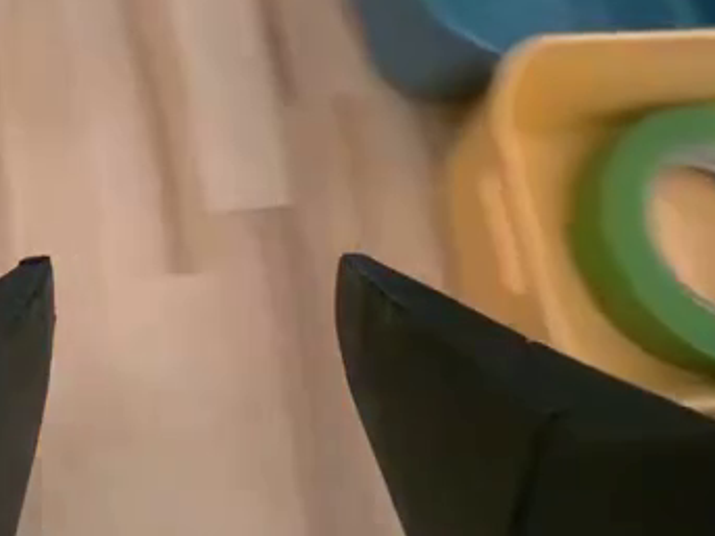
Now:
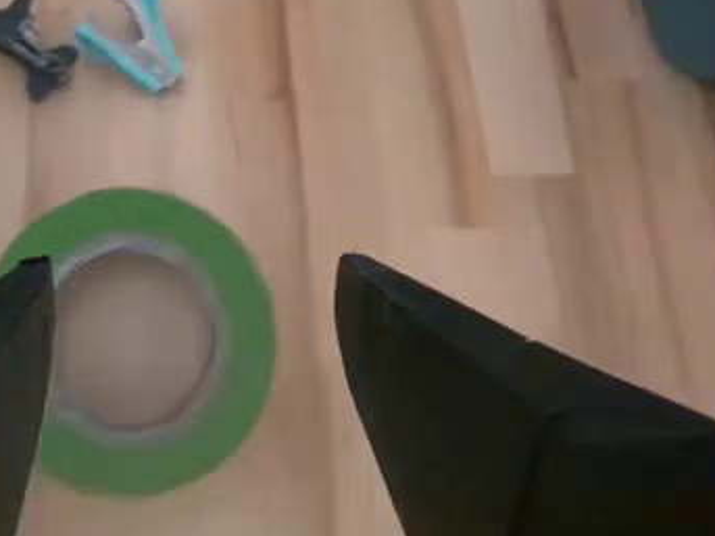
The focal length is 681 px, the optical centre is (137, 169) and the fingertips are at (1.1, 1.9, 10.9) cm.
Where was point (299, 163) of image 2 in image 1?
[3, 219]
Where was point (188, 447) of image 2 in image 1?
out of view
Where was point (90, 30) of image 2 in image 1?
out of view
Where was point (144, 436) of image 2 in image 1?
out of view
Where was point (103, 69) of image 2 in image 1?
out of view
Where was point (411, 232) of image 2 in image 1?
[125, 284]
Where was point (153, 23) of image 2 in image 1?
out of view
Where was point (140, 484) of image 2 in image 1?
out of view
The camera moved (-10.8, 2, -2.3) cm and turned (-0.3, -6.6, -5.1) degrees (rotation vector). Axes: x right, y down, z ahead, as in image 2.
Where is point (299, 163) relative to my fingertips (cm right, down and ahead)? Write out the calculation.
In image 1: (3, 219)
Lens distortion: small
With the camera's turn undone = (3, 219) rotated by (0.3, 6.6, 5.1) degrees = (79, 206)
Shift in x = 79 − 299 = -220 px
Pixels from centre = 79 − 137 = -58 px
Depth = (focal length × move right − pixels from centre × move ahead) / shift = (681 × (-10.8) − (-58) × (-2.3)) / (-220) = (-7354.8 − 133.4) / (-220) = -7488.2 / (-220) = 34.0 cm
Right of the camera = (x − centre x) × depth / focal length = (299 − 137) × 34.0 / 681 = 8.1 cm
Down from the camera = (y − centre y) × depth / focal length = (163 − 169) × 34.0 / 681 = -0.3 cm
From the fingertips = (right, down, depth) − fingertips = (8.1, -0.3, 34.0) − (1.1, 1.9, 10.9) = (7.0, -2.2, 23.1) cm
Between the fingers? no
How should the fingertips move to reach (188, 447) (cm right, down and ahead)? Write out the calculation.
In image 1: out of view, so can't triangulate
Estimated depth ≈ 25.3 cm
Right of the camera = (x − centre x) × depth / focal length = (188 − 137) × 25.3 / 681 = 1.9 cm
Down from the camera = (y − centre y) × depth / focal length = (447 − 169) × 25.3 / 681 = 10.3 cm
From the fingertips = (right, down, depth) − fingertips = (1.9, 10.3, 25.3) − (1.1, 1.9, 10.9) = (0.8, 8.4, 14.4) cm
Between the fingers? no
